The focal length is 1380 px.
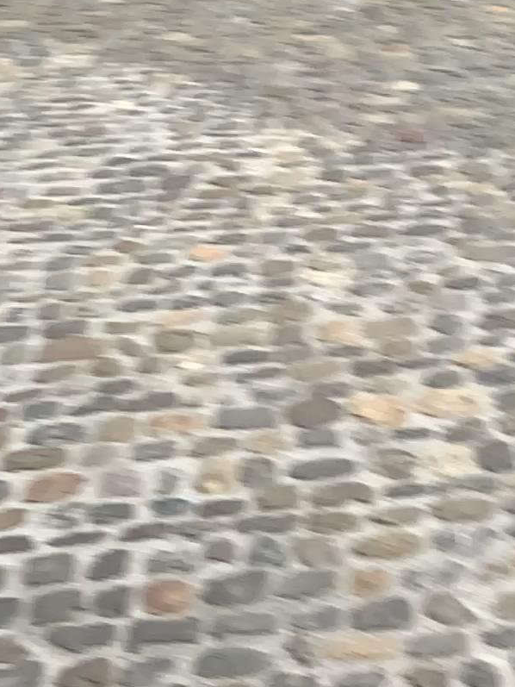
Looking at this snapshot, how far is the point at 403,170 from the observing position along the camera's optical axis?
3.78 m

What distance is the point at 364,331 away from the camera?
3018 mm

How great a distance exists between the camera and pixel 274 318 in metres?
3.09

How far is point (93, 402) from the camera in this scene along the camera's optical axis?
9.26 feet

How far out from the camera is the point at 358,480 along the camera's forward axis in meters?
2.54

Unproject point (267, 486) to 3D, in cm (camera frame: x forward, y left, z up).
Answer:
(254, -2, -26)

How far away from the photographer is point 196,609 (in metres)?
2.25

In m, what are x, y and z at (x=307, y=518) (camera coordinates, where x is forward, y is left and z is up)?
(2.45, -0.09, -0.31)

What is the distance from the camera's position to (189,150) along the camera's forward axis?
13.0ft

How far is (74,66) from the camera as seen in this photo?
473 cm

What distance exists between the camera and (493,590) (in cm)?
225
